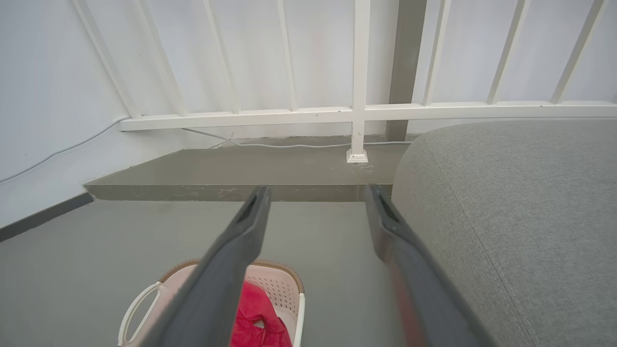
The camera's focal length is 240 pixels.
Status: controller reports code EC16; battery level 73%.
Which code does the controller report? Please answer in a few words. EC16
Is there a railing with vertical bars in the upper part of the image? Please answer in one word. Yes
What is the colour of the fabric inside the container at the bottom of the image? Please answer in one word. Red
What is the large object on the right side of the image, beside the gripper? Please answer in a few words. A grey upholstered piece of furniture
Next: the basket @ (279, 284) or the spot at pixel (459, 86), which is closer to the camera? The basket @ (279, 284)
